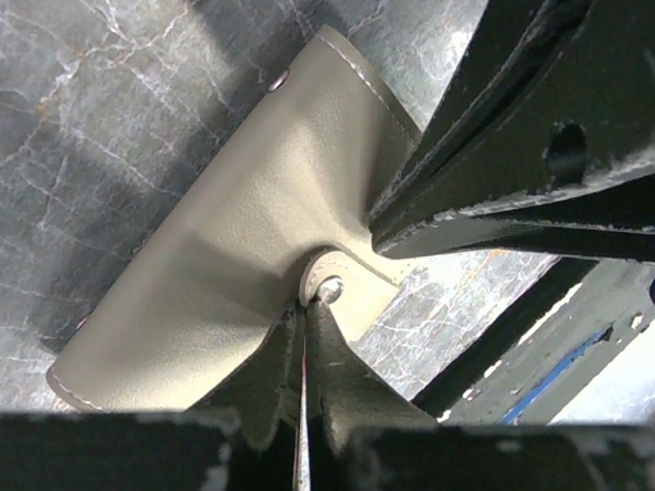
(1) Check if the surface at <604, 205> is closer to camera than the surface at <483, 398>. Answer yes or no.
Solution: yes
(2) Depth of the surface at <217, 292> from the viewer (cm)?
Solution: 13.6 cm
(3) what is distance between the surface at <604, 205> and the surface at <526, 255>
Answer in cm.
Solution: 13.7 cm
